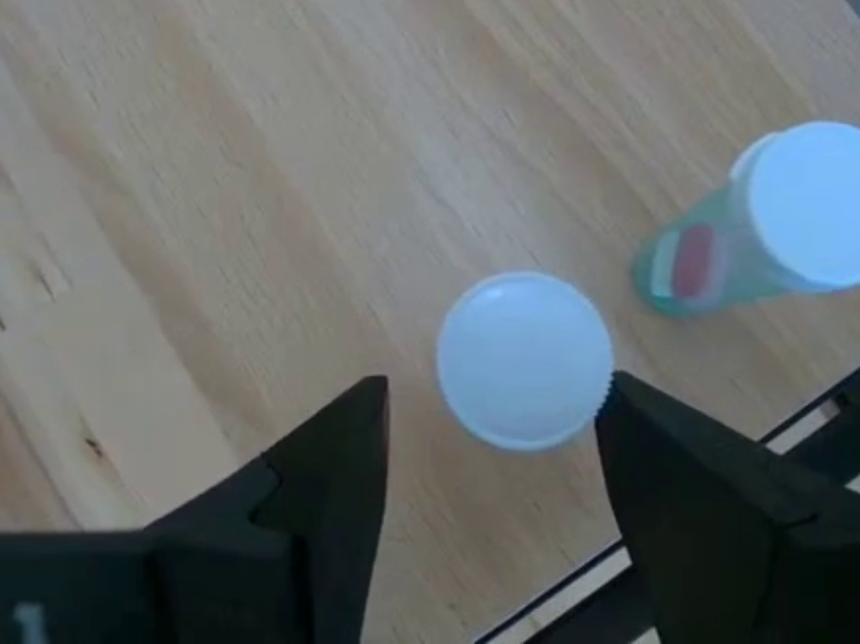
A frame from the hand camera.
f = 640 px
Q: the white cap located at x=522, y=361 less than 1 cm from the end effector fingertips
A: No
